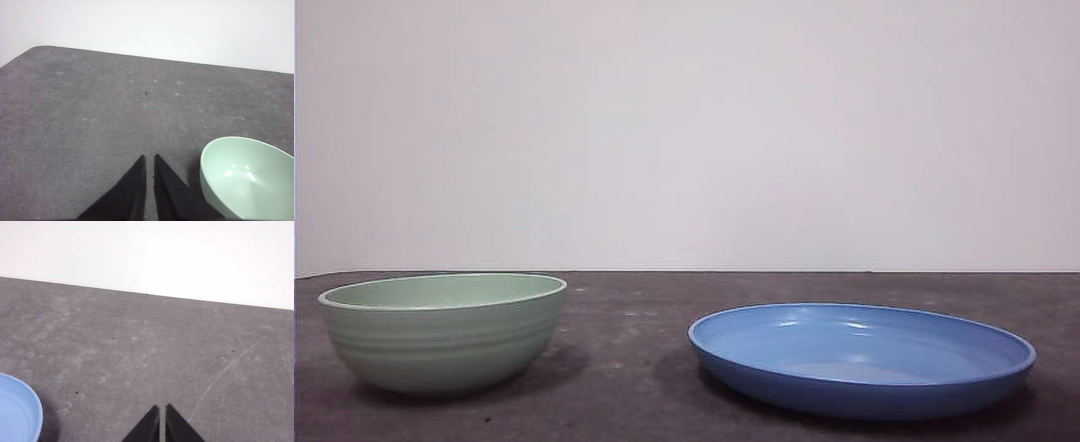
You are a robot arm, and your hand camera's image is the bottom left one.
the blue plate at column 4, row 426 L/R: left
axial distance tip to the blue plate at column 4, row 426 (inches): 4.5
